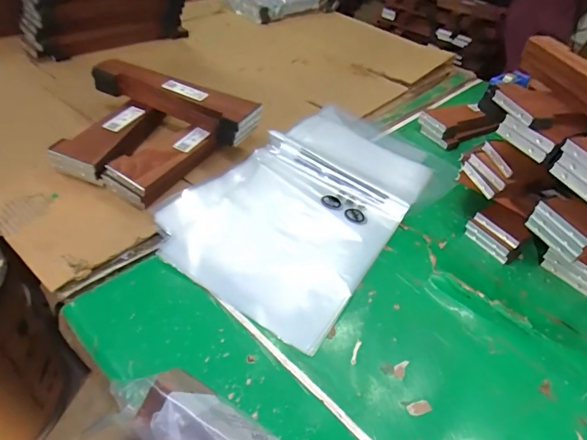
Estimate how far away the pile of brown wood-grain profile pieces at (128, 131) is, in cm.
69.7
